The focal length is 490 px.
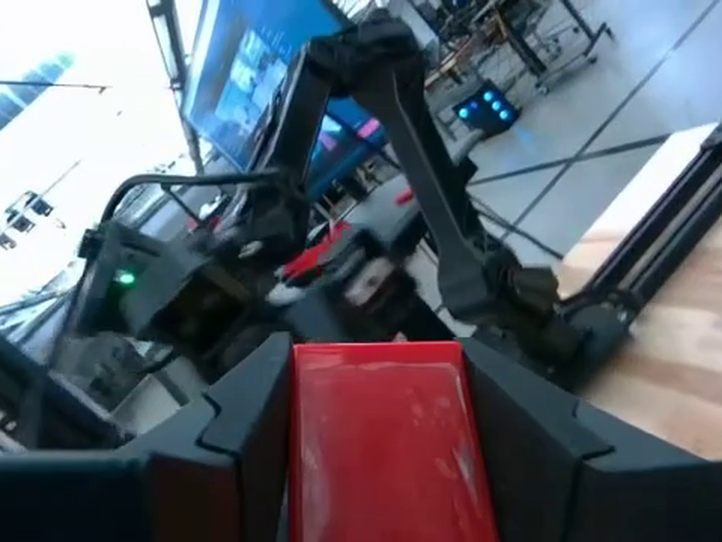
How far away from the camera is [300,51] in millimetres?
433

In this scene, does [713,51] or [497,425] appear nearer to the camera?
[497,425]

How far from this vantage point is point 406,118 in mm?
474

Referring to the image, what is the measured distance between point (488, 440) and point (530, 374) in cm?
1.4

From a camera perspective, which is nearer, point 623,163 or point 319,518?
point 319,518

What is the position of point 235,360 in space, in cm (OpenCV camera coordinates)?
(-6.9, 4.9, 26.3)

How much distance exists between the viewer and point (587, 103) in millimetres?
3782

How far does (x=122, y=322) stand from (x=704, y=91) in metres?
3.218

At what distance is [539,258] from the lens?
259.8cm

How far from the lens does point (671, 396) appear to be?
430 millimetres

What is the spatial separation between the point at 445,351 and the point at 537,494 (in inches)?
1.23

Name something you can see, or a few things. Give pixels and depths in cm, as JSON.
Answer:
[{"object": "red block", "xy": [382, 422], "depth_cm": 8.8}]

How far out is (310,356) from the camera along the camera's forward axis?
0.311 ft

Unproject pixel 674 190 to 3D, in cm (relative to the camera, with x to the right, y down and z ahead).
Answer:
(37.4, -9.6, 60.9)

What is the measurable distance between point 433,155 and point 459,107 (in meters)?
4.829

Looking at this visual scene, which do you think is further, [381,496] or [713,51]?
[713,51]

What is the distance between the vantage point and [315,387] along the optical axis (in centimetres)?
9.1

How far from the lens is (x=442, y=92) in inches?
207.20
